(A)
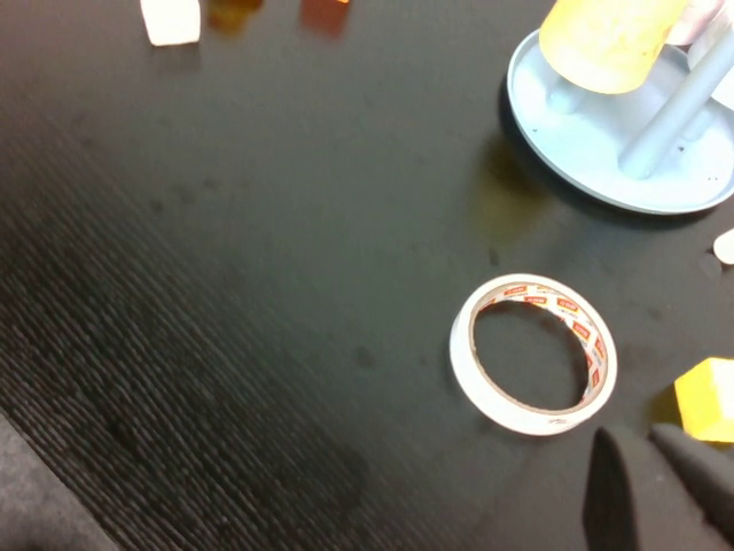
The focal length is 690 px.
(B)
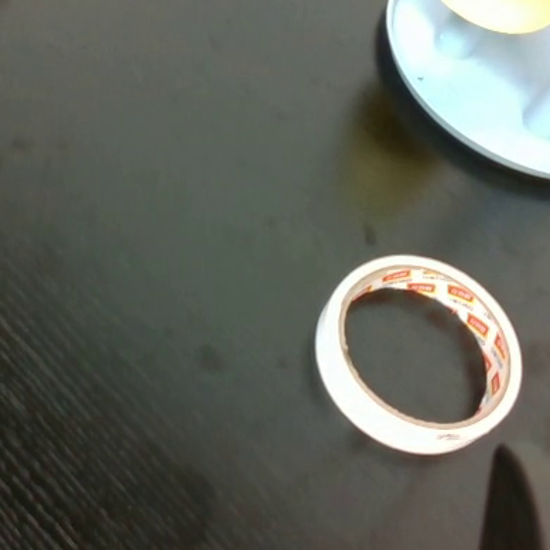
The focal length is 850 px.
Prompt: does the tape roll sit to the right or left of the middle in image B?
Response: Right

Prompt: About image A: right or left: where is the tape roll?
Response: Right

